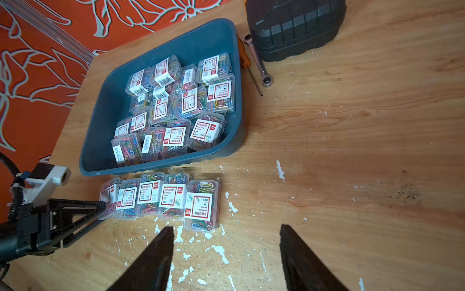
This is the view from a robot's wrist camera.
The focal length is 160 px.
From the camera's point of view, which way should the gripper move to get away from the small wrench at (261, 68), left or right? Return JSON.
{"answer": "left"}
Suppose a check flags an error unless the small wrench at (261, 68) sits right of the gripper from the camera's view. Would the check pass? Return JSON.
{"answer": "yes"}
